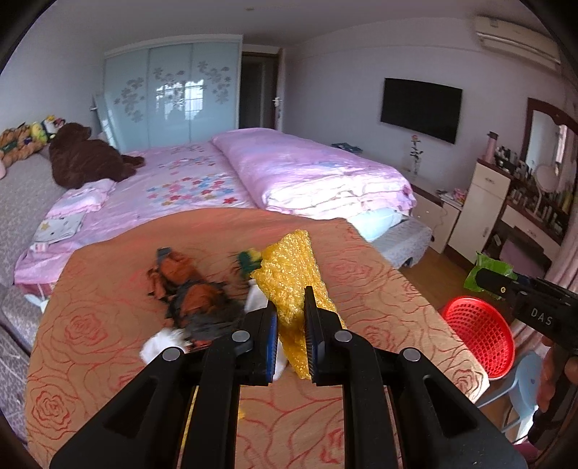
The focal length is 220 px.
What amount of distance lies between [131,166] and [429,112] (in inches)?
97.10

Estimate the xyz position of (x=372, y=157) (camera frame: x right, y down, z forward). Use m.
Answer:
(0.936, -0.927, 2.255)

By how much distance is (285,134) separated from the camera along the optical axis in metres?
1.809

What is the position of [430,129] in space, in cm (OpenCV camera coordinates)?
(129.9, -101.7, 155.3)

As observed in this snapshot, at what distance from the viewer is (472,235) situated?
1.191 m

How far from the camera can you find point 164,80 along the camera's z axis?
233.0 cm

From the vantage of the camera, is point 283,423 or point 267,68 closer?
point 283,423

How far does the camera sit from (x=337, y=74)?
2.390 meters

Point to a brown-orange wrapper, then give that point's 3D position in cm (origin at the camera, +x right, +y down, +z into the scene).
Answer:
(188,285), at (-10.5, 4.7, 21.4)

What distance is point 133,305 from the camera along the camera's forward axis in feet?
0.779

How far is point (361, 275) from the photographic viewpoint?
13.36 inches

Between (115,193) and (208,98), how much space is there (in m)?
2.798

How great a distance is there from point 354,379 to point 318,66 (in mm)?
3779

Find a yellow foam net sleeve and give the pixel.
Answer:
[289, 271]

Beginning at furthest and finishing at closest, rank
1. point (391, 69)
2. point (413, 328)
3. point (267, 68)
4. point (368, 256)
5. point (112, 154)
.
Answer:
point (267, 68), point (391, 69), point (112, 154), point (368, 256), point (413, 328)

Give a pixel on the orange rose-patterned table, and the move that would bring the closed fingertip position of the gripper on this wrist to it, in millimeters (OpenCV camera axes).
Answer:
[379, 289], offset (138, 39, 184)

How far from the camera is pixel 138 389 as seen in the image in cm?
4.5

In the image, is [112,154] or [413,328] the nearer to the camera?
[413,328]

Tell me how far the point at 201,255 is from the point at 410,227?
3.742 ft

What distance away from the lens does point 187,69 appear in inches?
94.60
